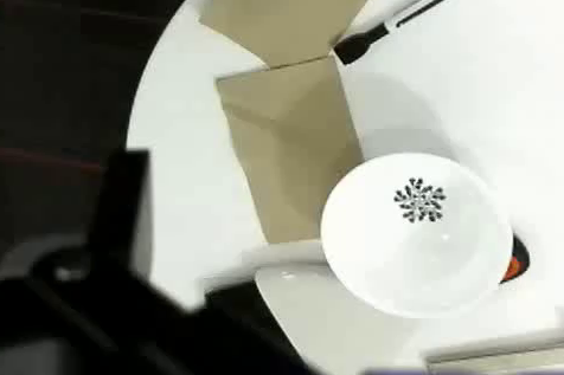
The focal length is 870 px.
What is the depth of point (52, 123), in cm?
157.6
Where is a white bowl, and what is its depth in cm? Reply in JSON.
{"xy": [416, 233], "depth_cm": 72.7}
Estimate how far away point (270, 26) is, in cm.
70.5
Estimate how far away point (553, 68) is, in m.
0.673
